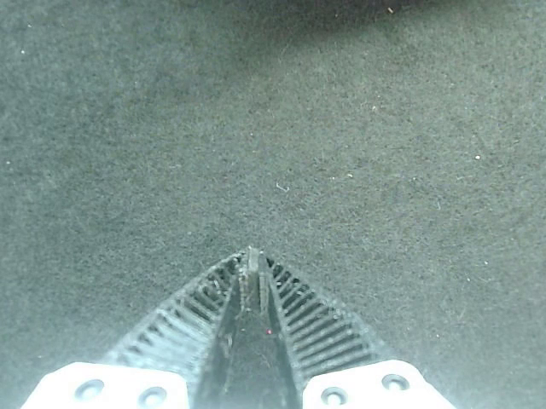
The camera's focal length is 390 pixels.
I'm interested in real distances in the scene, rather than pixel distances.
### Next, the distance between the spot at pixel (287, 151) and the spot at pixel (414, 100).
Looks like 2.1 in.

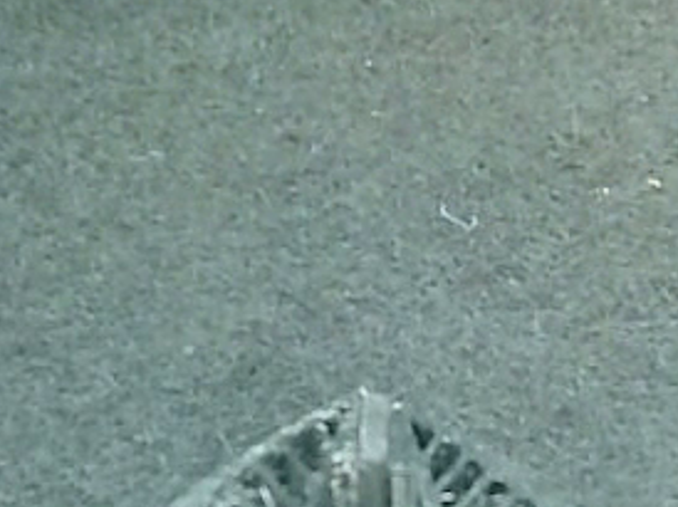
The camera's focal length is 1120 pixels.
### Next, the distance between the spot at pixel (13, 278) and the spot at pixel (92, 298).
Looks like 0.4 in.

